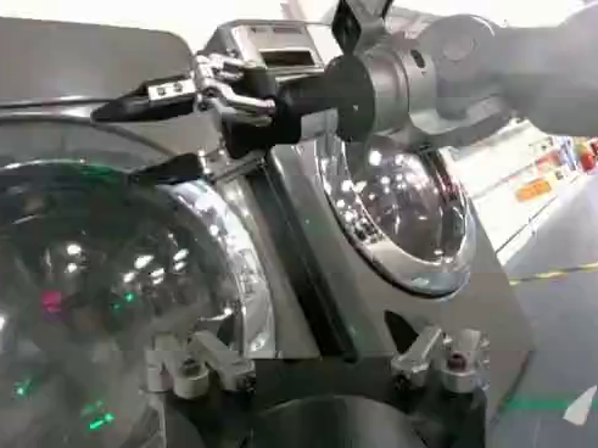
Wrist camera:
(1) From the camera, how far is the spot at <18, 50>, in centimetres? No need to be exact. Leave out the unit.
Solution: 55
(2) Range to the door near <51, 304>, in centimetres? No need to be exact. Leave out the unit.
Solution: 50
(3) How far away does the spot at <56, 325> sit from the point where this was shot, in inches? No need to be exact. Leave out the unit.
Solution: 19
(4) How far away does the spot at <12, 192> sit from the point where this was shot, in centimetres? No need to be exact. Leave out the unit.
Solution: 49
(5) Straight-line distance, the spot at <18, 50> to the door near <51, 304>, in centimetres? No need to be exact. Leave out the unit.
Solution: 36
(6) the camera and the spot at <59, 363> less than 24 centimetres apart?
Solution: no
